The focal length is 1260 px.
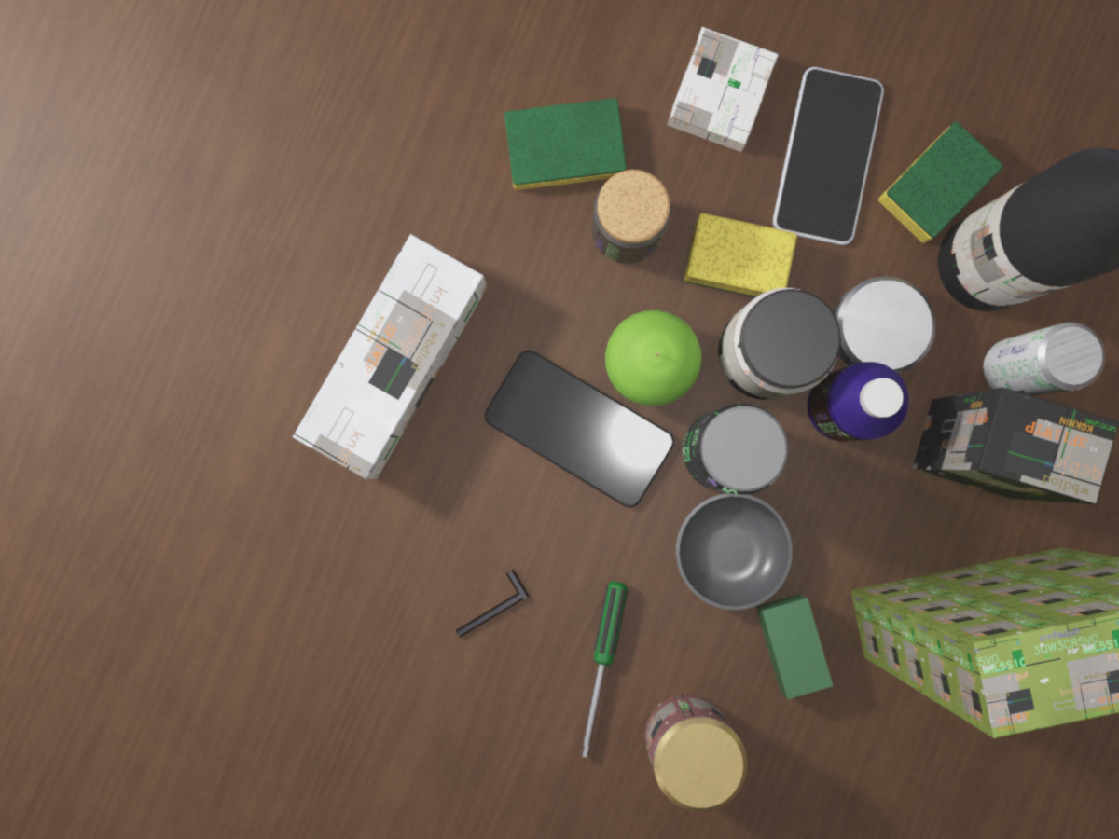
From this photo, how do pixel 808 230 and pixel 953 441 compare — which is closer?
pixel 953 441

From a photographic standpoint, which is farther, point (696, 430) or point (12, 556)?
point (12, 556)

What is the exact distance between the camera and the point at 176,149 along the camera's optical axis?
111.9 centimetres

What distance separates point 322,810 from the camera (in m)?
1.098

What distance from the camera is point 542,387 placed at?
1104 mm

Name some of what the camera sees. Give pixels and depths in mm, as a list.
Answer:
- box [392,359]: 1044 mm

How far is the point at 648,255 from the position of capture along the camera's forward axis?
3.628 ft

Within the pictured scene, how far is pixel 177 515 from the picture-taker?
1.107 metres

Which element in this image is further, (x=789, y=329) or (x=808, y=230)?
(x=808, y=230)

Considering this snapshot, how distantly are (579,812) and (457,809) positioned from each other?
0.351 ft

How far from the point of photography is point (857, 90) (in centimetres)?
111.4

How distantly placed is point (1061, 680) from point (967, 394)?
11.78 inches

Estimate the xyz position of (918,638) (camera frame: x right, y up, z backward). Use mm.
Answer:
(260, -158, -908)

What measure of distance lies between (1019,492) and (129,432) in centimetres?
76.1

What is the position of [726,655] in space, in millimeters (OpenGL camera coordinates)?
(147, -208, -1104)

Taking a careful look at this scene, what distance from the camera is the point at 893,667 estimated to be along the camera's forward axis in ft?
3.291

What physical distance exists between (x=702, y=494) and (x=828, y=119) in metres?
0.350

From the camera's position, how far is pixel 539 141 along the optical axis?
1094mm
